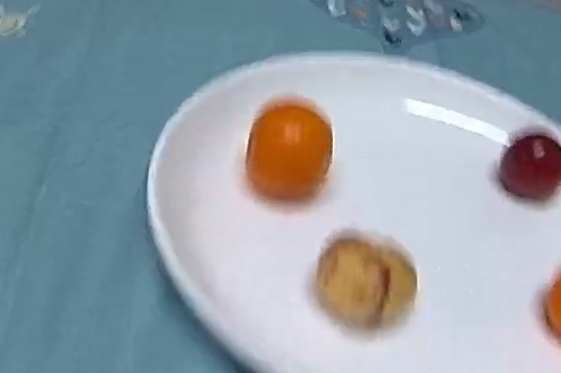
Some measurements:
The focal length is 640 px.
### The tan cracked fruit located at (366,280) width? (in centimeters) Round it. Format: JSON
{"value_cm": 4}

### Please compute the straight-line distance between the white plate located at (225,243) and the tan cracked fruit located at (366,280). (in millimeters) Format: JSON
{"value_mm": 72}

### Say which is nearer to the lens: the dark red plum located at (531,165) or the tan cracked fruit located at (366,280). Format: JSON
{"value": "tan cracked fruit"}

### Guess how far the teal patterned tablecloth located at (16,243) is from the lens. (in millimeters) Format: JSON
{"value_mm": 271}

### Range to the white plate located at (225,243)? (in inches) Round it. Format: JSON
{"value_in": 11}

